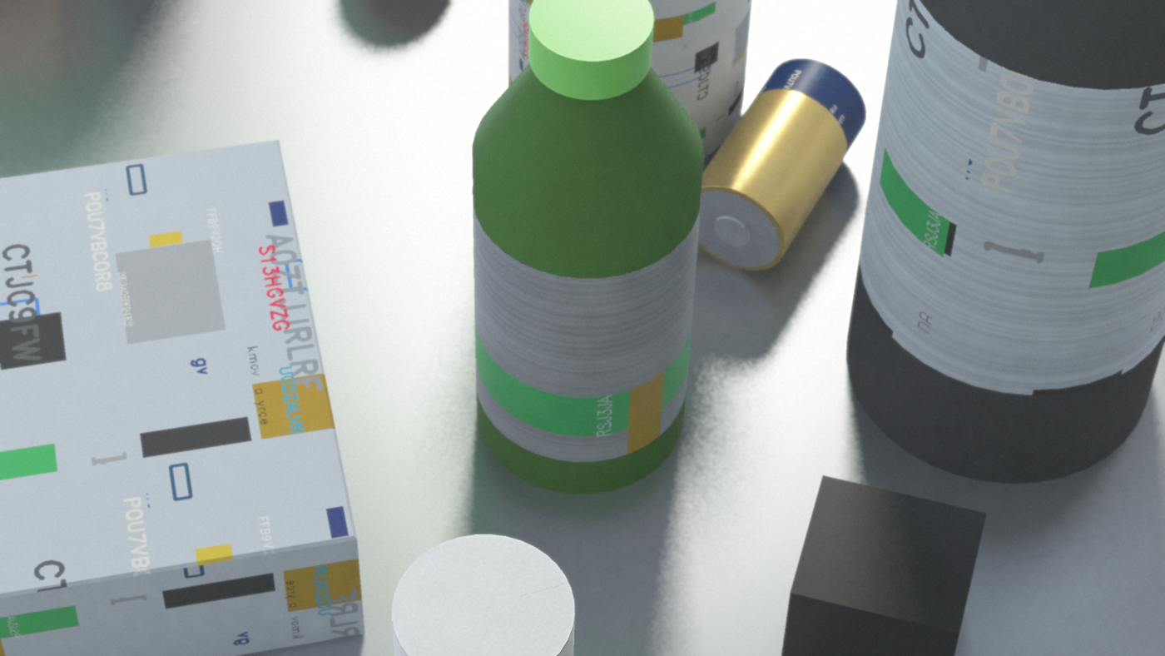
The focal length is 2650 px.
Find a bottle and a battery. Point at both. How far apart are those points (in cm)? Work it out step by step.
Bottle: at (584, 253), depth ≈ 65.8 cm
Battery: at (778, 162), depth ≈ 77.4 cm
Offset across the image ≈ 6.4 cm
Depth offset = 77.4 - 65.8 = 11.6 cm
Straight-line distance = √(offset across the image² + depth offset²) = √(6.4² + 11.6²) = 13.2 cm
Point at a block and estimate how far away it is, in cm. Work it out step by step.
Pixel: (881, 574)
Edges: (798, 564), (966, 602)
Apparent size = √((966 - 798)² + (602 - 564)²) = 172 px
Actual size ≈ 4.3 cm
Depth = focal length × actual size / apparent size = 2650 × 4.3 / 172 = 66.2 cm
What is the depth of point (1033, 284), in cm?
67.6
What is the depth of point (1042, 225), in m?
0.659
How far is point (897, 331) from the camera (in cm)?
71.8
